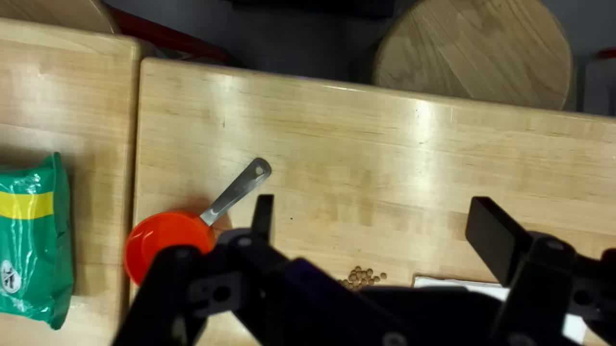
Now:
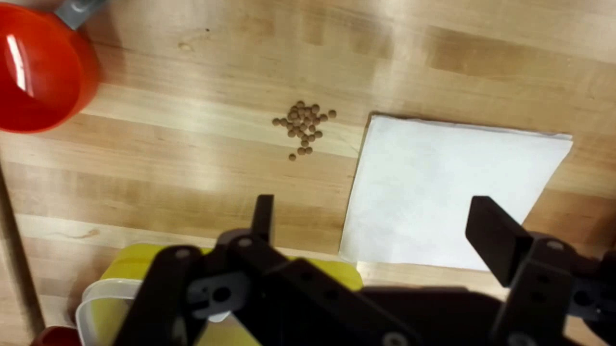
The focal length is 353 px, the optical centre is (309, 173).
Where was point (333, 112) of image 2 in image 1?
[384, 274]
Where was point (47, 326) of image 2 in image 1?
out of view
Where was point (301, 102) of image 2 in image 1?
[358, 267]
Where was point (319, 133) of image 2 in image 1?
hidden
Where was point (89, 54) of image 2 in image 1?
[213, 238]
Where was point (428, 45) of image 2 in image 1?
[452, 224]
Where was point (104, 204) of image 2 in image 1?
out of view
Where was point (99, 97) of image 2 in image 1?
hidden
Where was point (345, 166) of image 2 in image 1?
hidden
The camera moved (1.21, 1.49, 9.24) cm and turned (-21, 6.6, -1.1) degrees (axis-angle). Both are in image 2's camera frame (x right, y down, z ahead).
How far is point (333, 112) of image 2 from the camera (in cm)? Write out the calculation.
In image 1: (384, 274)
Lens distortion: small
Without the rotation = (384, 274) rotated by (21, -6.6, 1.1) degrees = (339, 142)
Shift in y = 142 - 112 = 30 px
Pixels from centre = 142 - 173 = -31 px
Depth = (focal length * move down - pixels from centre * move ahead) / shift = (353 * 1.49 - (-31) * 9.24) / 30 = (525.97 - (-286.44)) / 30 = 812.41 / 30 = 27.1 cm
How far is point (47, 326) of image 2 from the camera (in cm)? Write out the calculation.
In image 1: out of view, so can't triangulate
Depth by eye ≈ 38.5 cm
